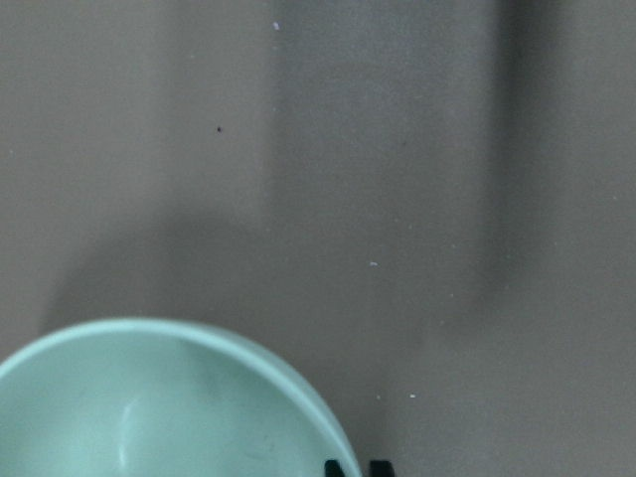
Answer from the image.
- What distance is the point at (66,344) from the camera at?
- 17.5 cm
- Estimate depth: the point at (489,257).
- 17.0 cm
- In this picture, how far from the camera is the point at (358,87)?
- 17.0 cm
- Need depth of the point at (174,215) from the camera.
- 17.9 cm
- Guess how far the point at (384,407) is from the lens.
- 17.7 cm
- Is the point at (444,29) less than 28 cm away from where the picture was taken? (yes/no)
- yes
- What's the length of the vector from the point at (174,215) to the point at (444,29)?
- 12.3 cm
